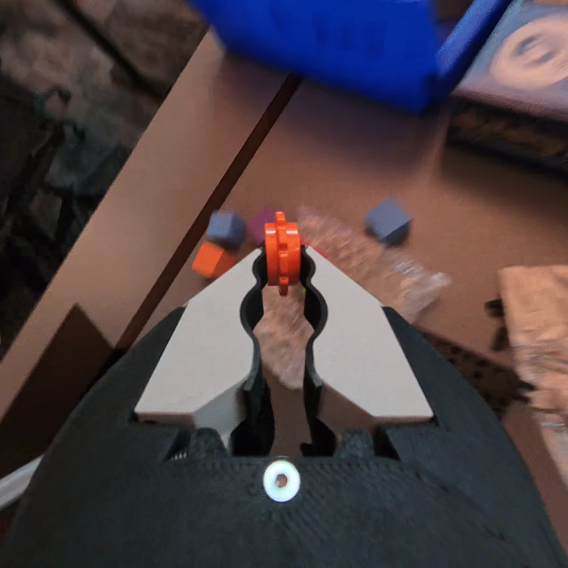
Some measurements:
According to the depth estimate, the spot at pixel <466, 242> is 22 cm from the camera.
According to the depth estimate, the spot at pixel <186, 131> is 35 cm from the camera.
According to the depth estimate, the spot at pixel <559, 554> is 4 cm from the camera.
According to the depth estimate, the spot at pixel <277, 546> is 4 cm from the camera.
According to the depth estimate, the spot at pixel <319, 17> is 21 cm from the camera.
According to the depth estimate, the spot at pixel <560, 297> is 19 cm from the camera.
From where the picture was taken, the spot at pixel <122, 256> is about 35 cm away.
